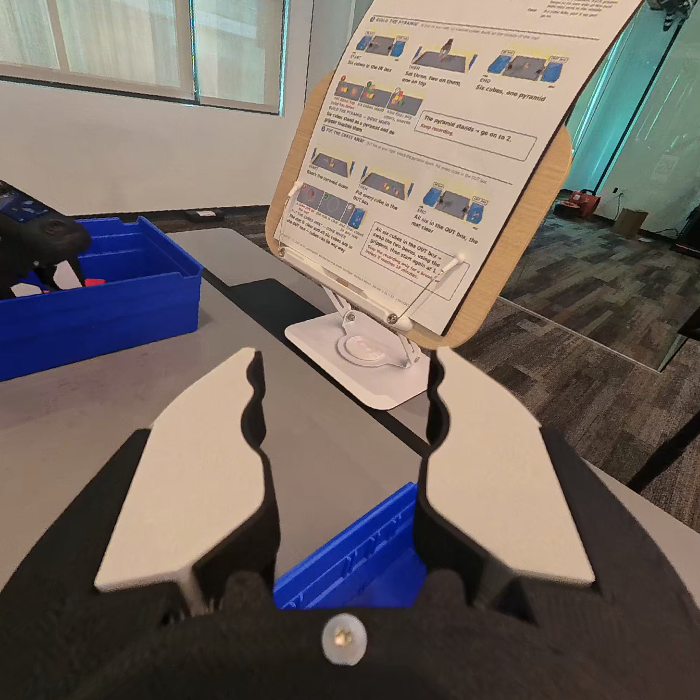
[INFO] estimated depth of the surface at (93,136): 98.2 in
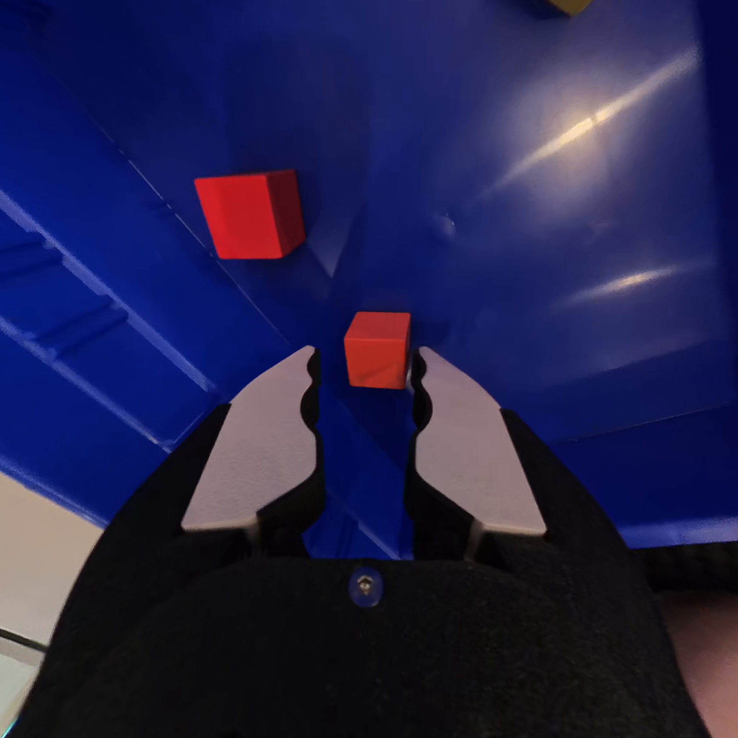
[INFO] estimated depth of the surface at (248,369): 5.5 in
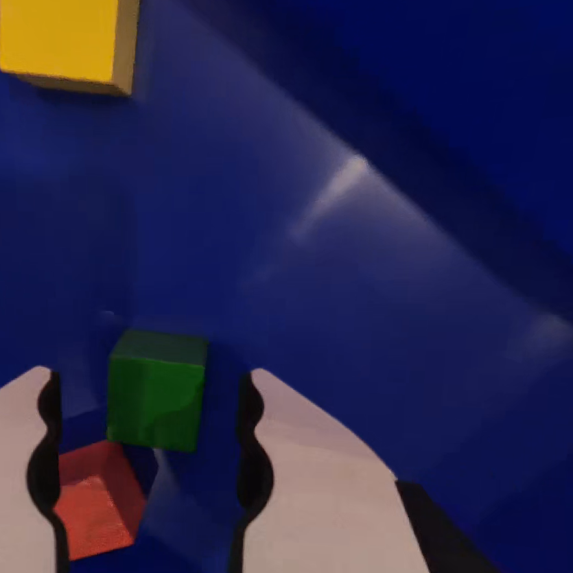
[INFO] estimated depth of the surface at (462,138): 6.0 in
